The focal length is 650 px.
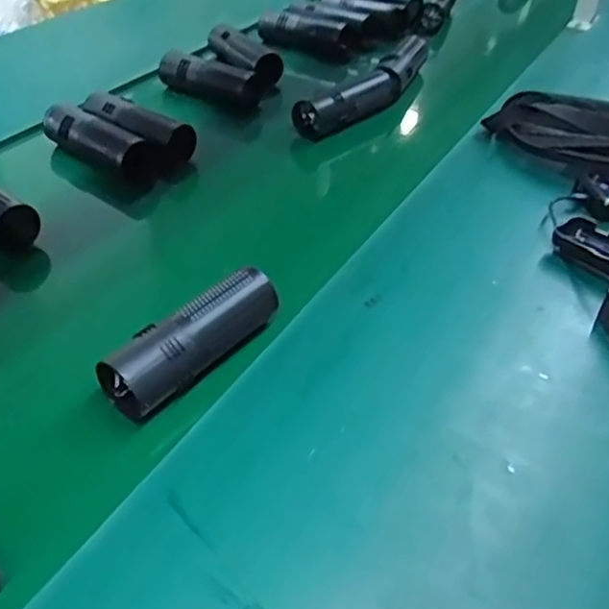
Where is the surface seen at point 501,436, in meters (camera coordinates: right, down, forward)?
(0.152, 0.102, 0.515)

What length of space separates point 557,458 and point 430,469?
0.308 feet

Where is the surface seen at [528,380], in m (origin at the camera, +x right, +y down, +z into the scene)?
(0.190, 0.064, 0.562)

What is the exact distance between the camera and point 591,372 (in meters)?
0.564

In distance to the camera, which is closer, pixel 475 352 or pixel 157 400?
pixel 157 400

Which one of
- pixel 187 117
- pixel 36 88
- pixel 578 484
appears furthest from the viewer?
pixel 36 88

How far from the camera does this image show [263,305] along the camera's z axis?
0.581 metres

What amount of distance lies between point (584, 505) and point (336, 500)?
16.9cm

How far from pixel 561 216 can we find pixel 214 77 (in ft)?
1.808

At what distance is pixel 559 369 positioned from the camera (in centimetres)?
56.7

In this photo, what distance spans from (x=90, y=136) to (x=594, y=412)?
65.3 cm

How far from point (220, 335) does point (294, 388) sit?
3.01 inches

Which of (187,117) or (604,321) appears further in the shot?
(187,117)

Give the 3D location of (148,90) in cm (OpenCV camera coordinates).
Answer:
(-25.3, -34.7, 102.3)

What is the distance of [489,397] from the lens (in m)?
0.552

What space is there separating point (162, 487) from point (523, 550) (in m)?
0.245

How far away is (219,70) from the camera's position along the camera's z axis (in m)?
0.989

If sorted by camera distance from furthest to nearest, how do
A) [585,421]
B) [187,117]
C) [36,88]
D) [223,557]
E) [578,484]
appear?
[36,88] → [187,117] → [585,421] → [578,484] → [223,557]

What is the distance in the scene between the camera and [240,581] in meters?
0.417

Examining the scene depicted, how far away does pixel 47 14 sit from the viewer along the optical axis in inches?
78.39

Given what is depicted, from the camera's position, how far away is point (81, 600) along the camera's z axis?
388mm

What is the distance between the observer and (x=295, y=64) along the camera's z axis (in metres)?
1.265

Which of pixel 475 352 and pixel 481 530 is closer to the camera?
pixel 481 530
